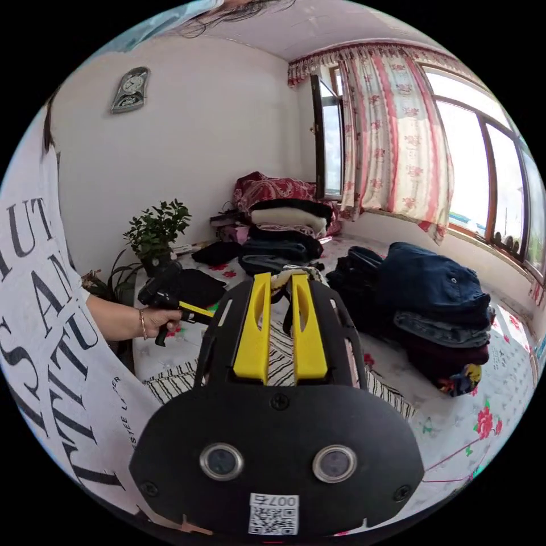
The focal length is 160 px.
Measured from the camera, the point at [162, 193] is 40.1 inches away.
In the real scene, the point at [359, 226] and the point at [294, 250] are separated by 50.6 inches, point to point.
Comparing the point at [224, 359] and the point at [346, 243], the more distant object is the point at [346, 243].
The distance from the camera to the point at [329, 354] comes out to 2.5 inches.
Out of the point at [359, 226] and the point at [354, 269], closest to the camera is the point at [354, 269].
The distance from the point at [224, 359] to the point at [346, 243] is 64.4 inches.
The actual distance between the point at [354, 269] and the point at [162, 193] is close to 57.3 inches.
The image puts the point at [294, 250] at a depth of 26.6 inches.
